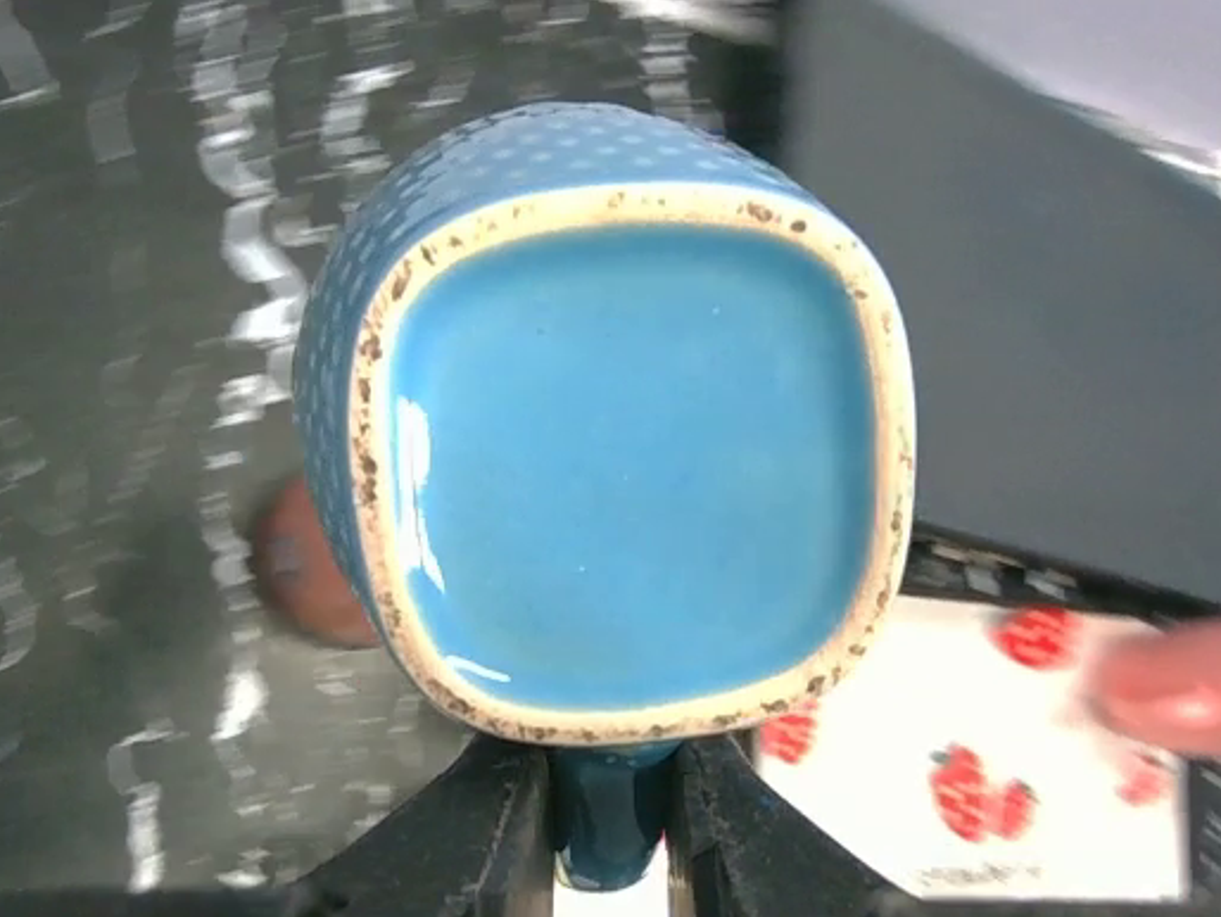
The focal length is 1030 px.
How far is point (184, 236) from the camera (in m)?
0.41
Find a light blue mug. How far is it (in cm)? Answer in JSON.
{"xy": [606, 362], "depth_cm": 9.2}
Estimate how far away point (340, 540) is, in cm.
10.2
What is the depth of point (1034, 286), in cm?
60.3
